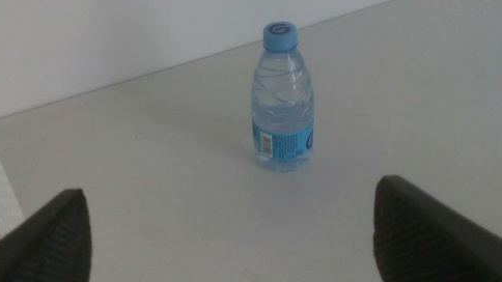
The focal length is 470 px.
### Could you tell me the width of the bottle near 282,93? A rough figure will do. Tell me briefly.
Probably around 61 millimeters.

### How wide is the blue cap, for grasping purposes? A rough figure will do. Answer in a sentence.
It's about 30 millimeters across.

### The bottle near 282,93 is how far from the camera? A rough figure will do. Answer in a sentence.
That's 445 millimeters.

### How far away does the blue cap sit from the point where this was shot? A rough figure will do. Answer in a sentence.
Its depth is about 428 millimeters.

